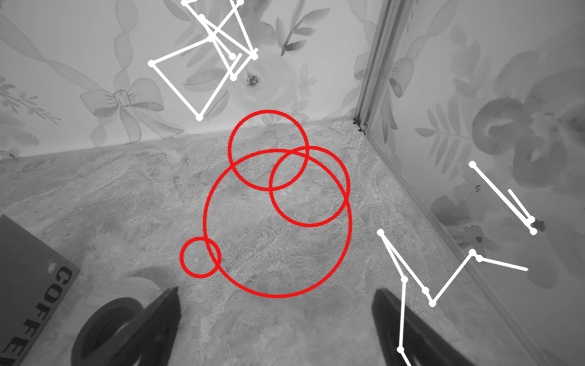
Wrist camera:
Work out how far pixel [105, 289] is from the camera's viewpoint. About 21.7 centimetres.
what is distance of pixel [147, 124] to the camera About 44.0 centimetres.
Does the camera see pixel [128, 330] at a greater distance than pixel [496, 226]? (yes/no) No.
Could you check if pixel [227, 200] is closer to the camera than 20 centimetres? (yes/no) No.
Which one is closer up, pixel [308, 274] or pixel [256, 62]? Pixel [308, 274].
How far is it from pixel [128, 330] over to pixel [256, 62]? About 42.3 centimetres.
